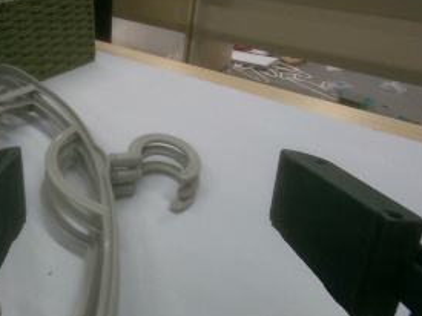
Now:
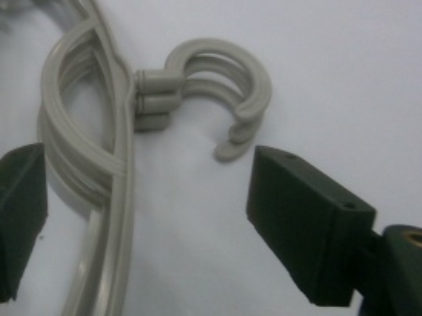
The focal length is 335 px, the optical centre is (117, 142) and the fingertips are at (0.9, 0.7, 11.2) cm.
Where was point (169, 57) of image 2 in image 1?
[131, 145]
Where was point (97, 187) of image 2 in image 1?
[90, 229]
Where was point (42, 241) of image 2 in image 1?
[50, 277]
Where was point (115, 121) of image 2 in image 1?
[99, 185]
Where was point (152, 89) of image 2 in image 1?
[122, 166]
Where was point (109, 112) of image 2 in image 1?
[92, 185]
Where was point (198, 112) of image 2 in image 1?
[154, 183]
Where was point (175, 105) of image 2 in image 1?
[138, 177]
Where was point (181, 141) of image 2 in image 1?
[145, 202]
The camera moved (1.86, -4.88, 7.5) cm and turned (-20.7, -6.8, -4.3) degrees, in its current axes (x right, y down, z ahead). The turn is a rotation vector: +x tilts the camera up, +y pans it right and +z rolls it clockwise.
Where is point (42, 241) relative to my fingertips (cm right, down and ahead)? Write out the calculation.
Match in image 1: (50, 277)
Lens distortion: small
Without the rotation = (50, 277) rotated by (20.7, 6.8, 4.3) degrees = (89, 145)
Disparity in y = 145 - 241 = -96 px
Pixels from centre = 145 - 142 = 3 px
Depth = (focal length · move down - pixels from centre · move ahead) / disparity = (335 · (-4.88) - 3 · 7.5) / (-96) = (-1634.8 - 22.5) / (-96) = -1657.3 / (-96) = 17.3 cm
Right of the camera = (x - centre x) · depth / focal length = (42 - 117) · 17.3 / 335 = -3.9 cm
Down from the camera = (y - centre y) · depth / focal length = (241 - 142) · 17.3 / 335 = 5.1 cm
Offset = (right, down, depth) - fingertips = (-3.9, 5.1, 17.3) - (0.9, 0.7, 11.2) = (-4.8, 4.4, 6.1) cm
Is that point where the fingertips would close? no
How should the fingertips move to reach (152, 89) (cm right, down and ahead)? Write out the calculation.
Match in image 1: (122, 166)
Lens distortion: small
Without the rotation = (122, 166) rotated by (20.7, 6.8, 4.3) degrees = (166, 44)
Disparity in y = 44 - 89 = -45 px
Pixels from centre = 44 - 142 = -98 px
Depth = (focal length · move down - pixels from centre · move ahead) / disparity = (335 · (-4.88) - (-98) · 7.5) / (-45) = (-1634.8 - (-735)) / (-45) = -899.8 / (-45) = 20.0 cm
Right of the camera = (x - centre x) · depth / focal length = (152 - 117) · 20.0 / 335 = 2.1 cm
Down from the camera = (y - centre y) · depth / focal length = (89 - 142) · 20.0 / 335 = -3.2 cm
Offset = (right, down, depth) - fingertips = (2.1, -3.2, 20.0) - (0.9, 0.7, 11.2) = (1.2, -3.9, 8.8) cm
Is that point where the fingertips would close? no
